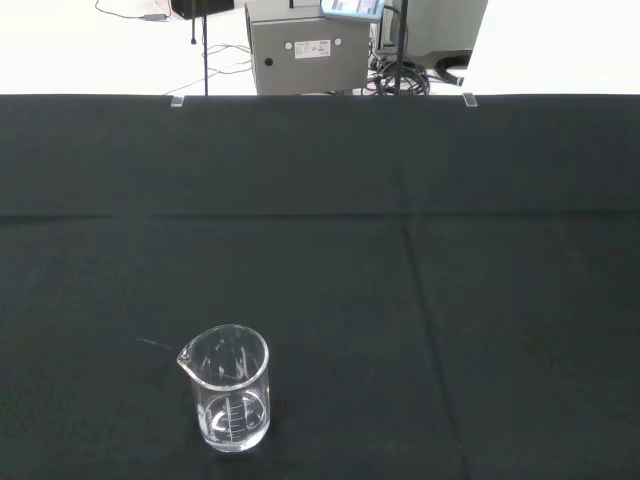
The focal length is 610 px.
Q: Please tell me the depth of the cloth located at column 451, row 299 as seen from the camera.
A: approximately 69.3cm
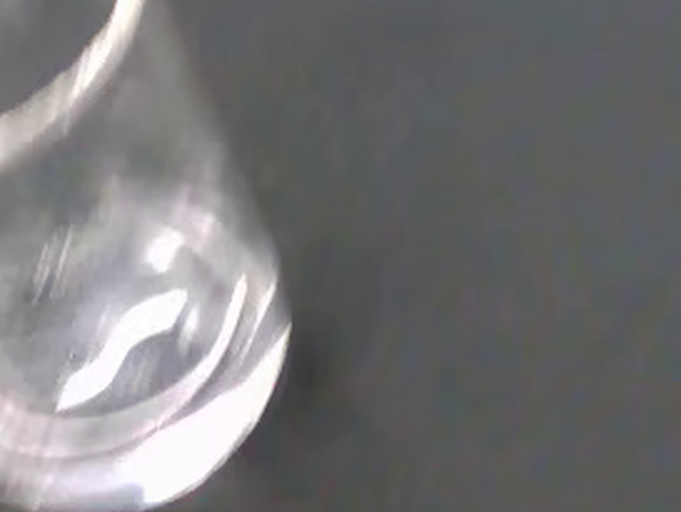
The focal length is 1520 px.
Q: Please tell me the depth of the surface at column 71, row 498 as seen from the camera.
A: approximately 26.4cm
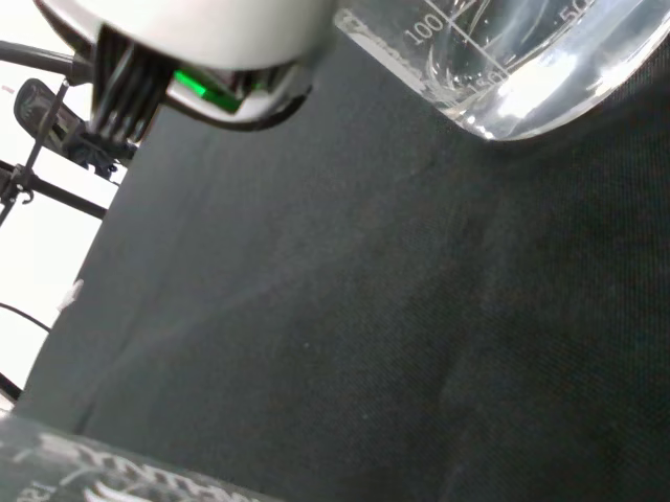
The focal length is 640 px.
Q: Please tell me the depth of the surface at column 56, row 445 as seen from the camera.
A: approximately 8.3cm
